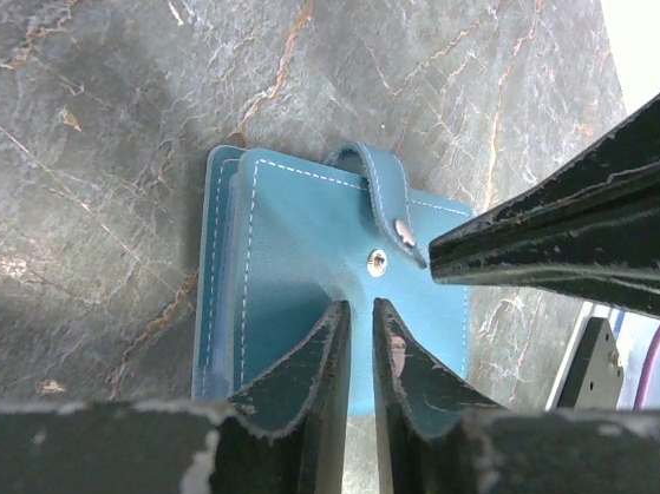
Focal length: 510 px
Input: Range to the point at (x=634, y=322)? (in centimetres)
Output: 39.9 centimetres
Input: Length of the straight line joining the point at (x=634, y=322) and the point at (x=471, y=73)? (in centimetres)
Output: 28.8 centimetres
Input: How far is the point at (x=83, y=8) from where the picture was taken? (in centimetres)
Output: 11.6 centimetres
